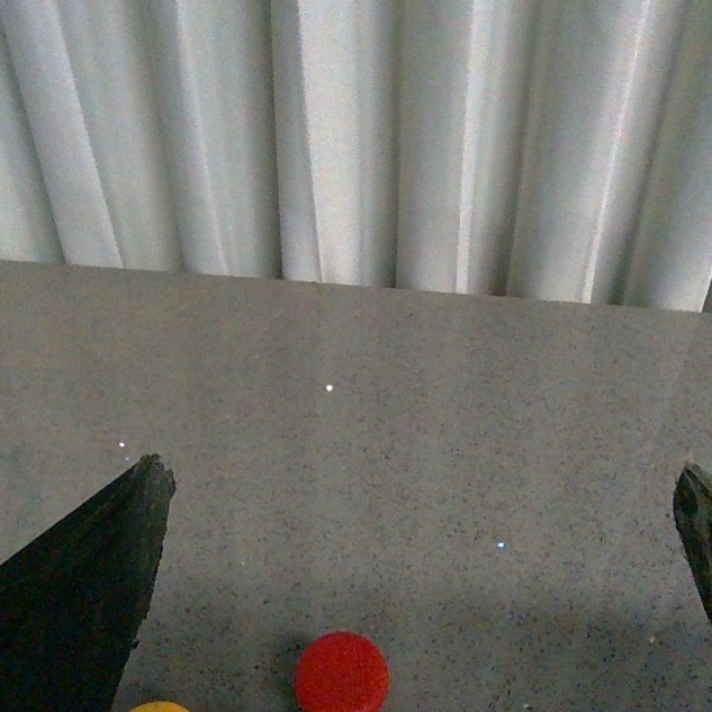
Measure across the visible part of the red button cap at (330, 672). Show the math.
Physical size ≈ 3.8 cm
Edges: (294, 672), (388, 672)
Size in the image = 388 - 294 = 94 px
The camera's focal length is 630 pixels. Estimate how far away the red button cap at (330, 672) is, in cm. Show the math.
Distance = focal length * physical size / size in the image = 630 * 3.8 / 94 = 25.5 cm
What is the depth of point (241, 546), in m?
0.394
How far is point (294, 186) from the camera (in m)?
0.635
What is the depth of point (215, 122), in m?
0.629
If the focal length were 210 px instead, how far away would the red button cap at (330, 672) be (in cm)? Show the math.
Distance = focal length * physical size / size in the image = 210 * 3.8 / 94 = 8.5 cm
